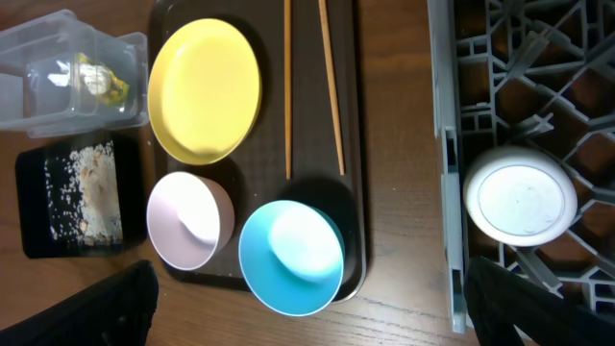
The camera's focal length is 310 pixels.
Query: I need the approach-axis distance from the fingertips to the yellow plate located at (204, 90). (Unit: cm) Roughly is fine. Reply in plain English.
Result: Only counting the approach direction, the yellow plate located at (204, 90) is forward of the fingertip plane by 35cm.
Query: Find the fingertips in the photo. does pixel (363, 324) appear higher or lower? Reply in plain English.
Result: Pixel (363, 324) is lower in the photo.
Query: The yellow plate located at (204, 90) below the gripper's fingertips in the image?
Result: No.
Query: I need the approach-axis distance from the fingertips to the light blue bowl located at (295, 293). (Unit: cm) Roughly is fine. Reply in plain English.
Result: Only counting the approach direction, the light blue bowl located at (295, 293) is forward of the fingertip plane by 19cm.
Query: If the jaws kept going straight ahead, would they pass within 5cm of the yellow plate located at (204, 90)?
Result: No.
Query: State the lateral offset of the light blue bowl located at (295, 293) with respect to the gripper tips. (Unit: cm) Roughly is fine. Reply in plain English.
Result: To line the gripper up with the light blue bowl located at (295, 293), it needs to move 1cm left.
